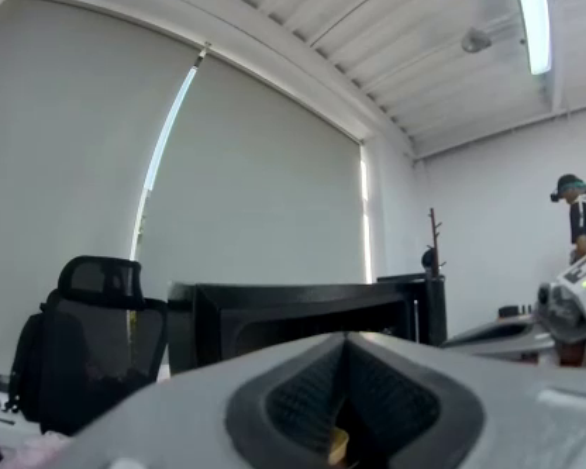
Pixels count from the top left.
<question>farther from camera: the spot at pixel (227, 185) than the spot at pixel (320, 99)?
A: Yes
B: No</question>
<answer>B</answer>
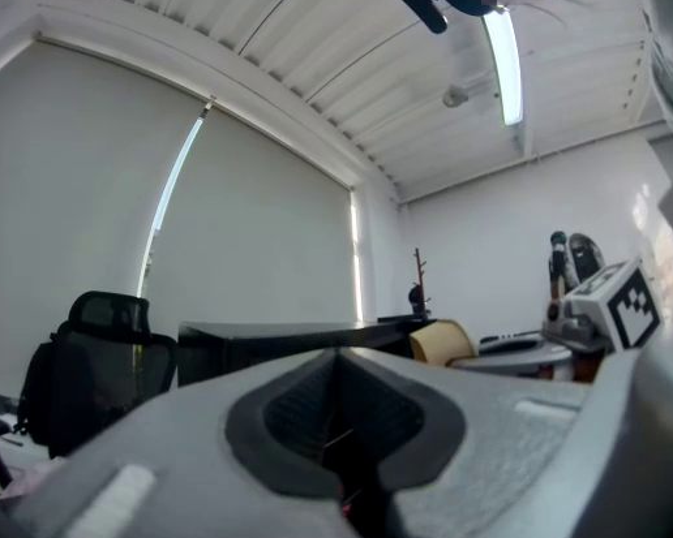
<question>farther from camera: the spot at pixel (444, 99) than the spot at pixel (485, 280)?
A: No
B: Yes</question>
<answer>A</answer>
